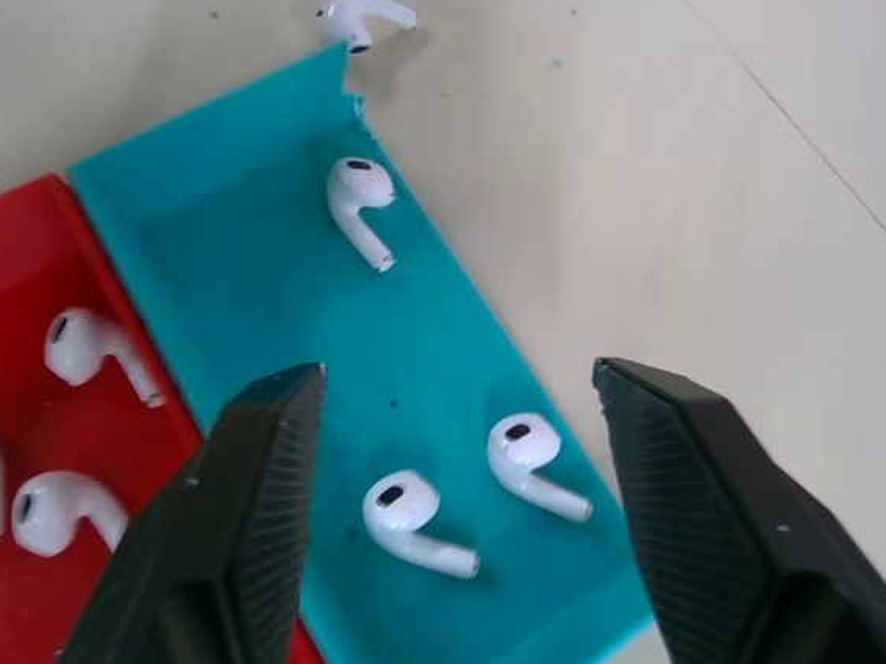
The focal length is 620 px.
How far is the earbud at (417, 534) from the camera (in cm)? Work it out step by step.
Actual size ~ 2.5 cm
Edges: (382, 480), (441, 570)
Apparent size = sqrt((441 - 382)**2 + (570 - 480)**2) = 108 px
Depth = focal length * actual size / apparent size = 620 * 2.5 / 108 = 14.4 cm
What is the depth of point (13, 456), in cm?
15.5
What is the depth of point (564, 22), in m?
0.216
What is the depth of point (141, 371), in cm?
15.6
